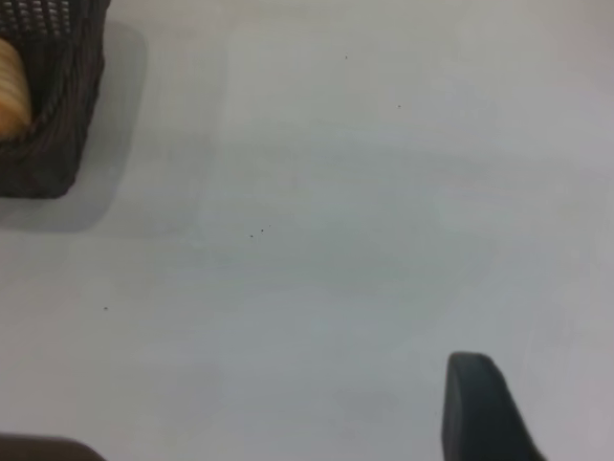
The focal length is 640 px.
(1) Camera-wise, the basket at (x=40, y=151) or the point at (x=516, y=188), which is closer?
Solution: Looks like the basket at (x=40, y=151).
